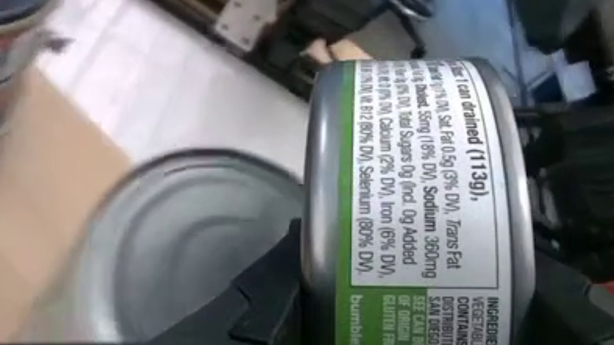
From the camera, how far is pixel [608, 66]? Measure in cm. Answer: Around 20.0cm.
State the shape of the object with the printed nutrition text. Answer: Short cylinder
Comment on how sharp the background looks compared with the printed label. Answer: The background is blurry, while the printed label is sharp enough to read.
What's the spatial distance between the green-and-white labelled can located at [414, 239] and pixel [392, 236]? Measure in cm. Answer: The distance is about 0.3cm.
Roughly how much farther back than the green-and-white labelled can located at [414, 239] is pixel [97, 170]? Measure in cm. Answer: Depth difference is 23.6cm.
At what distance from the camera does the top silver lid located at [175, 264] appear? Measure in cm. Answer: Around 13.6cm.
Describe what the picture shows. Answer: A can with a green and white label is seen up close between dark gripper fingers, with another round metal can and a blurred, cluttered workspace behind it.
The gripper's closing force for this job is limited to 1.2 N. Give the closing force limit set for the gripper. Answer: 1.2 N
